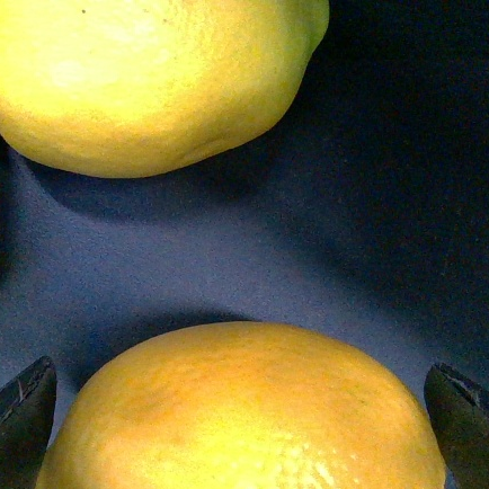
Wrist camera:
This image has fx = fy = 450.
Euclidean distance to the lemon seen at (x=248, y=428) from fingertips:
1.0 inches
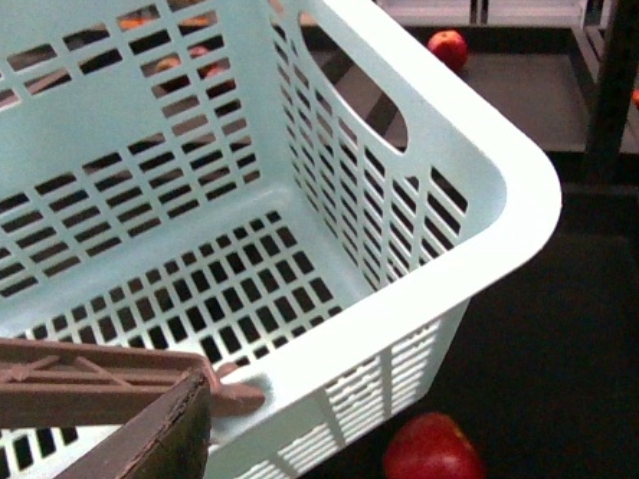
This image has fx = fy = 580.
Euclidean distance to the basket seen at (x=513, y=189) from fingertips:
4.1 inches
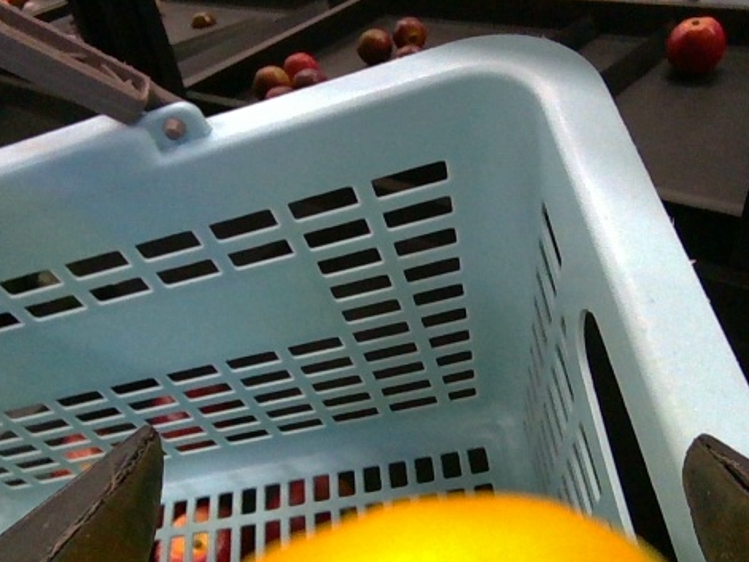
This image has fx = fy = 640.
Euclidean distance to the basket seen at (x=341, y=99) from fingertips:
5.4 inches
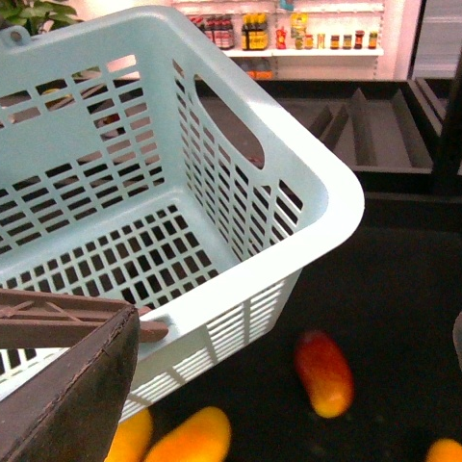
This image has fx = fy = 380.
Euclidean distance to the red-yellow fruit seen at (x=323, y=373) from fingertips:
15.7 inches
